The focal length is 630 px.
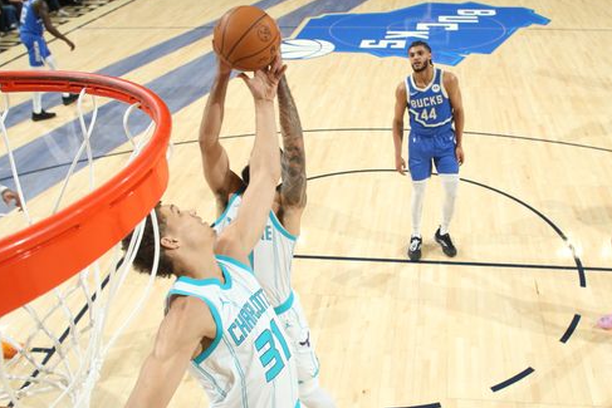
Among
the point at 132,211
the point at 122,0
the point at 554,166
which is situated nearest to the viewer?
the point at 132,211

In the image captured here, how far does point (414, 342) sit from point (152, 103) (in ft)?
8.78

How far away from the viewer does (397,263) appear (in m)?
5.05

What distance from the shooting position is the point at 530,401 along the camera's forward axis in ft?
12.0

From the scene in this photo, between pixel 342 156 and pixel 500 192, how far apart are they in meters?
1.76

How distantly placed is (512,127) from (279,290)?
524 cm

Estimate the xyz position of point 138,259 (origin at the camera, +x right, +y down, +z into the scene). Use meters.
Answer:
(-0.55, 0.18, 2.10)

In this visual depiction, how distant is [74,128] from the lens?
26.9ft

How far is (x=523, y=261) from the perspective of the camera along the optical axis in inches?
195

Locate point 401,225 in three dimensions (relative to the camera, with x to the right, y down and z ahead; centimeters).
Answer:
(85, 19, 556)

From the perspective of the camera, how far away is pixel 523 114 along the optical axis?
7704 mm

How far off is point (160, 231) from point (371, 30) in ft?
33.3

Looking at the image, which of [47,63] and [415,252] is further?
[47,63]

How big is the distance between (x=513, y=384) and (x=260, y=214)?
231 centimetres

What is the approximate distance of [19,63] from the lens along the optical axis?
35.2 ft

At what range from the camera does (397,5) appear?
43.0 feet

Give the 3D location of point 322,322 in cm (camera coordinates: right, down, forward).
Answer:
(12, 84, 443)

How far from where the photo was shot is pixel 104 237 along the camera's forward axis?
1553 millimetres

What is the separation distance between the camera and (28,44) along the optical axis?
27.4ft

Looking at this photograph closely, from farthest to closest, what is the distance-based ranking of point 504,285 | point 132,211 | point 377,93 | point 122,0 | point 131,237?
1. point 122,0
2. point 377,93
3. point 504,285
4. point 131,237
5. point 132,211

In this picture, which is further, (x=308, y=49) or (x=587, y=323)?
(x=308, y=49)

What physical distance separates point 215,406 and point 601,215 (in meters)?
4.51

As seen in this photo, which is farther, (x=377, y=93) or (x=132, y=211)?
(x=377, y=93)
